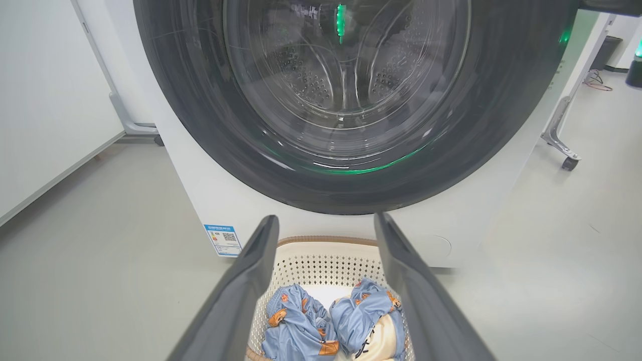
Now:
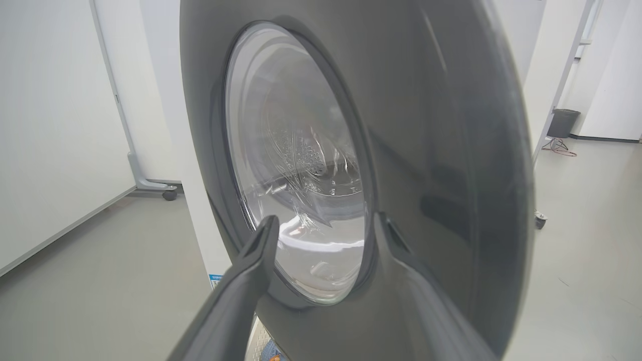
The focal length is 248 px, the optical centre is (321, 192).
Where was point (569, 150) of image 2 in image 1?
[603, 84]
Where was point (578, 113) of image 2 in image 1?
[619, 40]
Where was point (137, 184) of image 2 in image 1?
[126, 129]
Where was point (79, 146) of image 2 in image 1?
[51, 86]
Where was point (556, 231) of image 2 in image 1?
[587, 173]
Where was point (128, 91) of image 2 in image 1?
[95, 17]
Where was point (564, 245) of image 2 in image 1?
[595, 188]
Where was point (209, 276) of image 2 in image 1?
[205, 226]
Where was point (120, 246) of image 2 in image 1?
[114, 196]
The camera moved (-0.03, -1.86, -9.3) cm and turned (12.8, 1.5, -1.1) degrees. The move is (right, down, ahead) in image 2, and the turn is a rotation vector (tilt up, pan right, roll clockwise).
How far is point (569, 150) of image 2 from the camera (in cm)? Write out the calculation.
In image 1: (603, 84)
Lens distortion: too large to triangulate
Depth ~ 218.7 cm
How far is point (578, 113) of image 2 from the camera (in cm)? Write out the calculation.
In image 1: (619, 40)
Lens distortion: too large to triangulate
Depth ~ 246.8 cm
